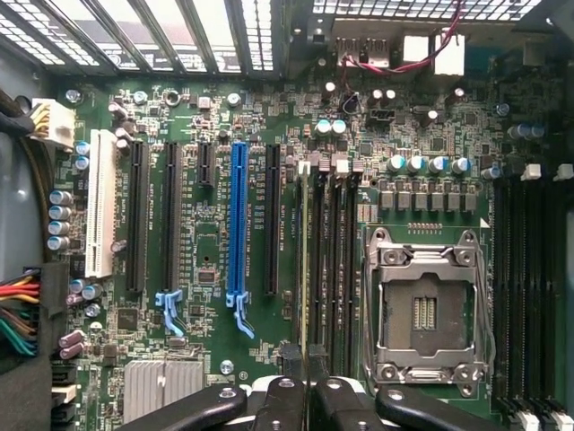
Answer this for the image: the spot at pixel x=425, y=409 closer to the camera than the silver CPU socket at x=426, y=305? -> yes
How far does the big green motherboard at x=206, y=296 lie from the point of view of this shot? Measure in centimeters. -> 21.7
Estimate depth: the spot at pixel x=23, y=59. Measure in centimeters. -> 19.8
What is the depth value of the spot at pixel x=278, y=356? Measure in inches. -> 8.6
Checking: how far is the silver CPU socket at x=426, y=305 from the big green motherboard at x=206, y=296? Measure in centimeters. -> 13.6
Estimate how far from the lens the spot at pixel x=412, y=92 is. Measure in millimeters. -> 224
